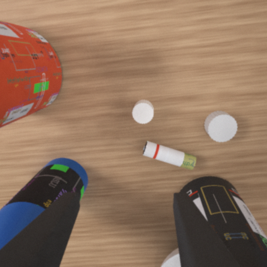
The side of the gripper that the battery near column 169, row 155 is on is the right.
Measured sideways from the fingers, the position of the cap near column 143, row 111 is 0.7 centimetres to the right.
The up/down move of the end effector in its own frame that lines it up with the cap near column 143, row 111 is 2.0 centimetres up.
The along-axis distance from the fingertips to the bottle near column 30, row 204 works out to 3.6 centimetres.
